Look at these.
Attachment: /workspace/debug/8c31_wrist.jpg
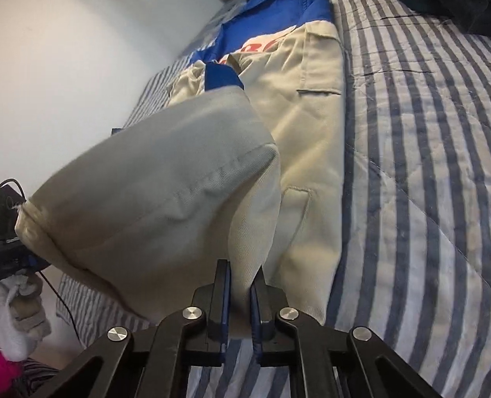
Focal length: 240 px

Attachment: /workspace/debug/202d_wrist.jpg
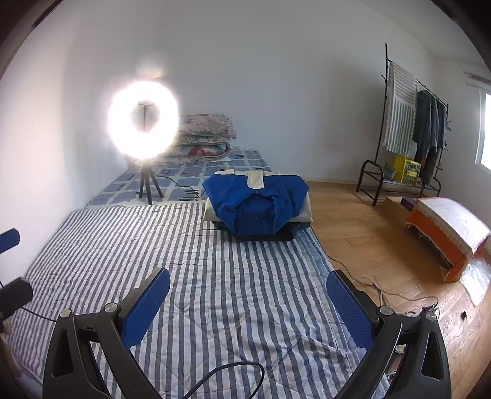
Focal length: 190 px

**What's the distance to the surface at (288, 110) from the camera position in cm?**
160.2

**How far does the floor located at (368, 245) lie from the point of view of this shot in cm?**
103.8

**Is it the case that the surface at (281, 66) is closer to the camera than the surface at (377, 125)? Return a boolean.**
True

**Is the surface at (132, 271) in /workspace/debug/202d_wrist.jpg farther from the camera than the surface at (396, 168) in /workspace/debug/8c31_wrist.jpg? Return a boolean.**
True

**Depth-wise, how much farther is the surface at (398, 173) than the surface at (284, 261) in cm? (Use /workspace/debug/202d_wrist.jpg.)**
121.4

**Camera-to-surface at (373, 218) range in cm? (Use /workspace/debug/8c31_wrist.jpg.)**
14.8

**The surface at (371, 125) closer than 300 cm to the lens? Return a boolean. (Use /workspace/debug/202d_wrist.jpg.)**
True

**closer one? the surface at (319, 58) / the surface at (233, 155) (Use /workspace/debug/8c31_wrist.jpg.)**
surface at (233, 155)

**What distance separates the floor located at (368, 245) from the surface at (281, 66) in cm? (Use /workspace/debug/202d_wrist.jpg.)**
167.2

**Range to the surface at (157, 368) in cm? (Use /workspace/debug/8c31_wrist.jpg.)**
4.9

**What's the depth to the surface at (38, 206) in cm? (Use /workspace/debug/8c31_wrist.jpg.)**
8.6

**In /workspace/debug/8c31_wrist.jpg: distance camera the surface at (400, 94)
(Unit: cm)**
17.2

